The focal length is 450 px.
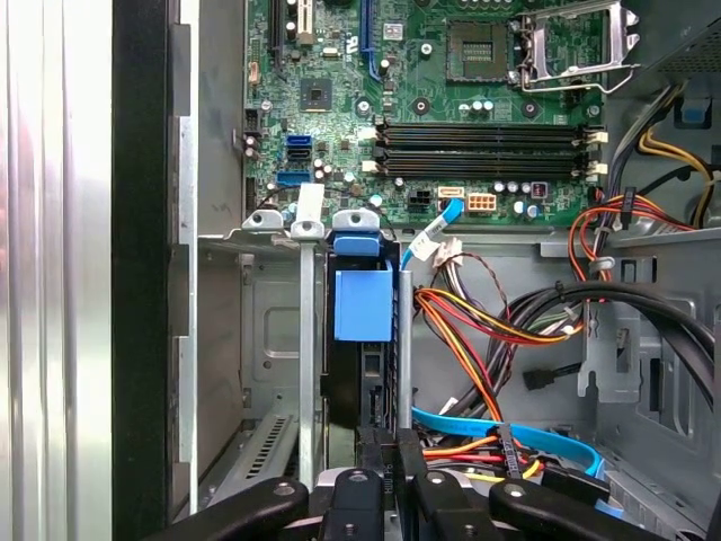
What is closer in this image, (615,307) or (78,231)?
(615,307)

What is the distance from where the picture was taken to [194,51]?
15.3cm

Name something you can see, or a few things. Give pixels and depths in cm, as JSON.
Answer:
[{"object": "disk", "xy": [364, 298], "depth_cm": 16.4}]

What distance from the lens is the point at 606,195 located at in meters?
0.299

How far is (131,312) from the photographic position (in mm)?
147

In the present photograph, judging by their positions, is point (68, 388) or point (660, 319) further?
point (68, 388)

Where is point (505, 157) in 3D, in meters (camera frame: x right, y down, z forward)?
(0.097, -0.080, 0.298)

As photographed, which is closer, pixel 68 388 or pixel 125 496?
pixel 125 496

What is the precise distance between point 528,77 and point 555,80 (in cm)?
1.9

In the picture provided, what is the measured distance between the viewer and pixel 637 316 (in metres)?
0.262

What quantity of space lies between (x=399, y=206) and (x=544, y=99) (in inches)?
4.90

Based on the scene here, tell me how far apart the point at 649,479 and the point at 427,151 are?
0.782 feet

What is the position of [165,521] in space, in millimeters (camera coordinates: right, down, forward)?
(-66, 83, 149)

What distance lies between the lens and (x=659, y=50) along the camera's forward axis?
0.258m

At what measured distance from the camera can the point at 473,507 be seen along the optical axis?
99mm

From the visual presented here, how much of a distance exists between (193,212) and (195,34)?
62 mm

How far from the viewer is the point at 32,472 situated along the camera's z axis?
32.2 cm

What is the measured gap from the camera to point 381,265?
172mm
